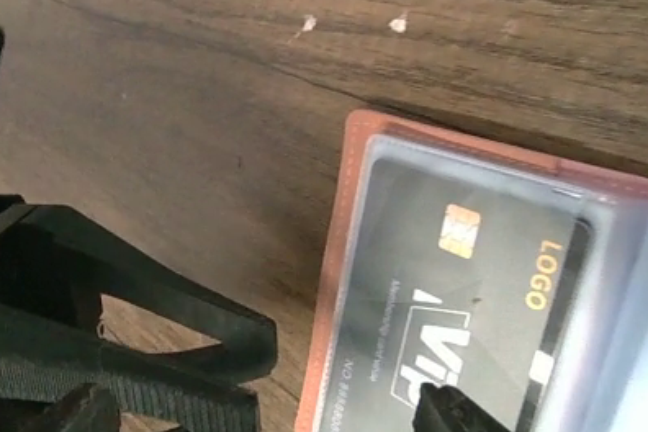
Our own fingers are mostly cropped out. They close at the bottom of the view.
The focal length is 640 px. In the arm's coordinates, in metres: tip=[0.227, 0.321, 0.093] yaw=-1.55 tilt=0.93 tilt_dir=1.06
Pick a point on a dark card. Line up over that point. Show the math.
Dark card: pixel (462, 274)
Spot straight below the gripper: (503, 345)
Gap right in the image ≈ -0.010 m
Gap up in the image ≈ 0.015 m
Image right, in the arm's axes = (cos(yaw), sin(yaw)) = (cos(-1.55), sin(-1.55)) = (0.021, -1.000)
Image up, in the arm's axes = (-sin(yaw), cos(yaw)) = (1.000, 0.021)
Move = gap right × image right + gap up × image up = -0.010 × (0.021, -1.000) + 0.015 × (1.000, 0.021) = (0.015, 0.010) m
New position = tip + move = (0.227, 0.321) + (0.015, 0.010) = (0.242, 0.331) m
Length of the move = √(0.015² + 0.010²) = 0.018 m
Lined up to begin with (within 0.02 m)? 0.018 < 0.02, so yes
